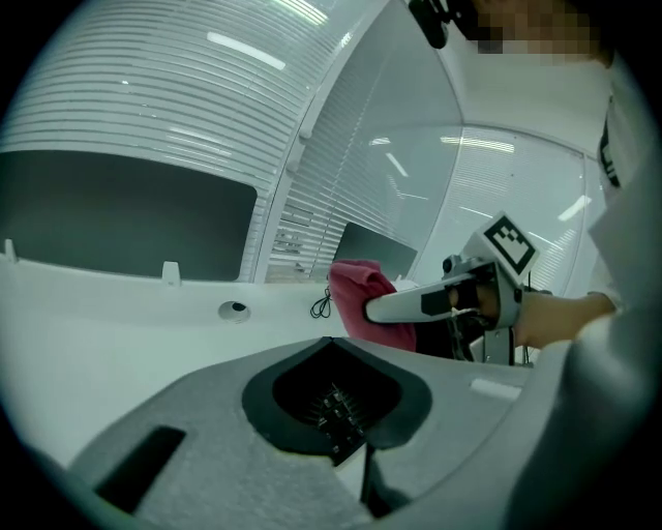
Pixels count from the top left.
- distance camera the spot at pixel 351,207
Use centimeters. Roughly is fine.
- 56 centimeters.
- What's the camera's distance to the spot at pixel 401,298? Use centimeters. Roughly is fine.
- It's about 13 centimeters away.
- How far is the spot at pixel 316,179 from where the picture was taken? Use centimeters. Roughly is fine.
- The depth is 44 centimeters.
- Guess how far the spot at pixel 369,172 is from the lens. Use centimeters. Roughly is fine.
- 54 centimeters from the camera.
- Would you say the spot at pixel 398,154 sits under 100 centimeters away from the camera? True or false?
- True
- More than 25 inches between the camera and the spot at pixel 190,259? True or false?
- False
